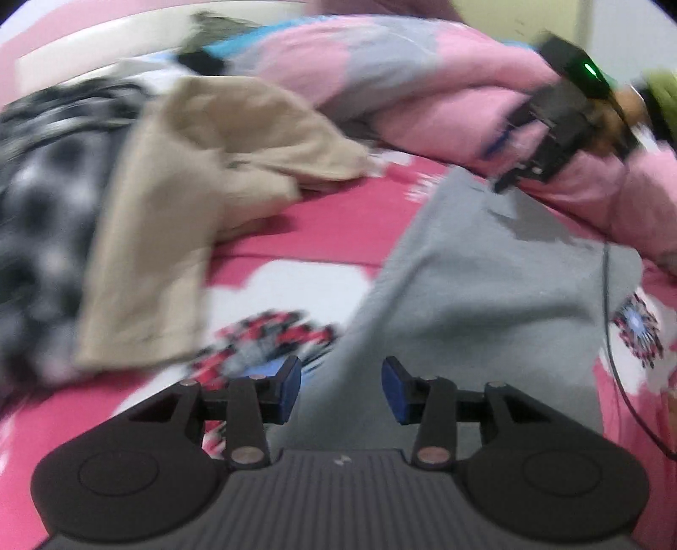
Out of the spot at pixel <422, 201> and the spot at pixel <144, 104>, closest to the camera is the spot at pixel <144, 104>.
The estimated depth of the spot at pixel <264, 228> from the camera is 11.1 in.
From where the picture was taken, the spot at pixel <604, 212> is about 12.9 in away.
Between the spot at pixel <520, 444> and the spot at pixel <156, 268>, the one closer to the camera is the spot at pixel <520, 444>.
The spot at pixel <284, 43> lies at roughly 15.1 in from the camera.
